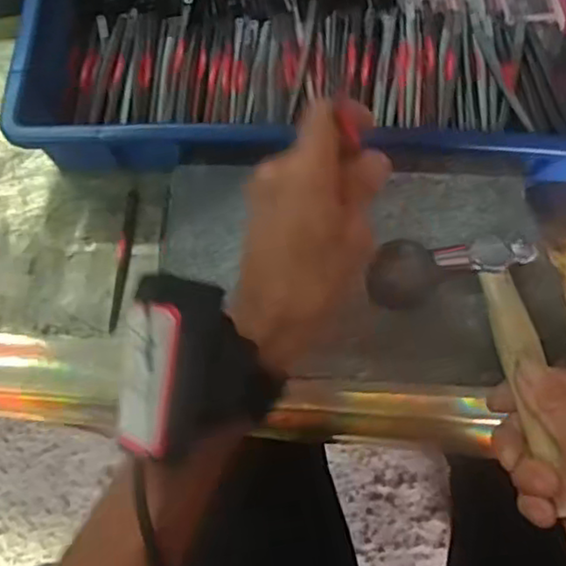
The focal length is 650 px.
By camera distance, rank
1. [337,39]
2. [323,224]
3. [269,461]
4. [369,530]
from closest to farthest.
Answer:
[323,224], [337,39], [269,461], [369,530]

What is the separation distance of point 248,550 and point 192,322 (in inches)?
11.49

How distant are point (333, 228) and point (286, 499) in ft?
0.941

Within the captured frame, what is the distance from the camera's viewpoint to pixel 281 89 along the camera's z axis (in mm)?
457

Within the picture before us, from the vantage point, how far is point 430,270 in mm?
384

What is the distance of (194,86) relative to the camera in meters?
0.463

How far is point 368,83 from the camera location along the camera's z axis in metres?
0.454

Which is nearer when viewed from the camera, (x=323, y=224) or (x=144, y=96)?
(x=323, y=224)

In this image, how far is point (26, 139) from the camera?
0.404m

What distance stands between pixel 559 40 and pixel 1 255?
0.429 m

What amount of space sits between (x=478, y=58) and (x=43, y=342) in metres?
0.363

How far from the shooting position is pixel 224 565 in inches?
18.69

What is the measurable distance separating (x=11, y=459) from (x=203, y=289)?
0.791 m

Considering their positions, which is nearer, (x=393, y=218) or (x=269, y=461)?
(x=393, y=218)

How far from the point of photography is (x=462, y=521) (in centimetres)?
50.9

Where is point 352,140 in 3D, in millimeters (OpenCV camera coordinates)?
(33, -68, 306)

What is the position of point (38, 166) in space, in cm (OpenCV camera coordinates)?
(-18.2, -8.7, 47.1)

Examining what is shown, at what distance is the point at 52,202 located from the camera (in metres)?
0.464

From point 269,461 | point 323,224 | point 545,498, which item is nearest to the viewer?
point 323,224

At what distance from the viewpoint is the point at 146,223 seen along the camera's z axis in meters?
0.461

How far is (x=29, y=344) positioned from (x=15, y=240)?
0.075 m

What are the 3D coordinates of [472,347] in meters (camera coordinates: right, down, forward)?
(0.110, 0.036, 0.388)

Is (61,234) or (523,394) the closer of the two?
(523,394)
